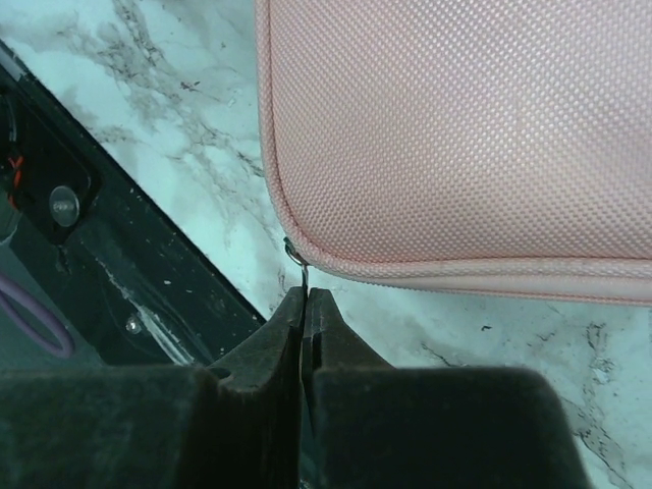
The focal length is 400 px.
1. Which one is farther, camera-wise: point (280, 62) or point (161, 138)?
point (161, 138)
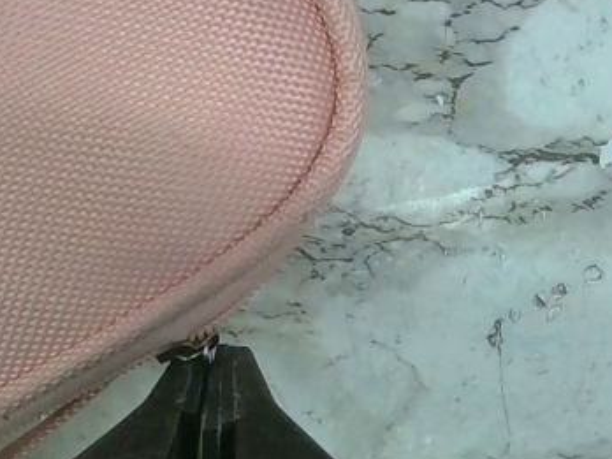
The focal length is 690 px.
2. Which one is farther, camera-wise: point (227, 4) or point (296, 296)?
point (296, 296)
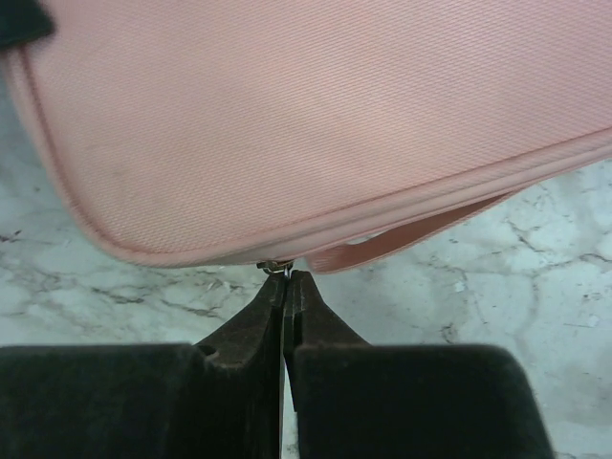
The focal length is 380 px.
3. Which one is farther, camera-wise: point (428, 429) or point (155, 21)?
point (155, 21)
